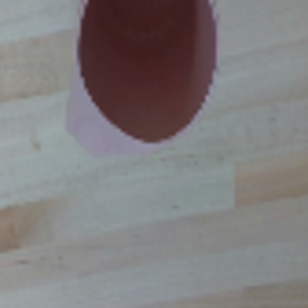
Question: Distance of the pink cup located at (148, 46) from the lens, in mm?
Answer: 320 mm

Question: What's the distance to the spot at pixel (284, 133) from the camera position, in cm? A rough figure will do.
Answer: 37 cm

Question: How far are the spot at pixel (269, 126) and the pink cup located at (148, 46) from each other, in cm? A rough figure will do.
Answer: 11 cm

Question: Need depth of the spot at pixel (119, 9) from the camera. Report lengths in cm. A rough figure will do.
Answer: 32 cm

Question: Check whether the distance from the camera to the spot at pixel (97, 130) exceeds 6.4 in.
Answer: yes

